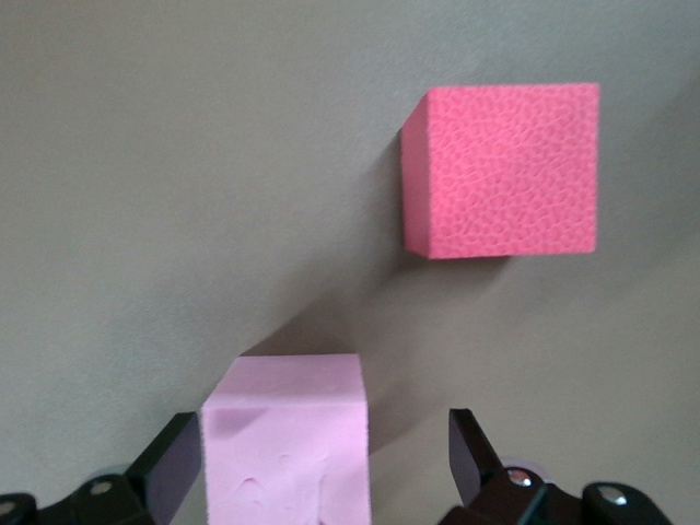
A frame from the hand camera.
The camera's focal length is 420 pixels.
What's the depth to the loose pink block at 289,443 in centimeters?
~16.0 cm.

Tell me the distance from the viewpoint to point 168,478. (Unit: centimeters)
~12.4 cm.

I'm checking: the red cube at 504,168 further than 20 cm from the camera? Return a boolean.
False

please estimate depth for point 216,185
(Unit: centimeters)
~20.6 cm.

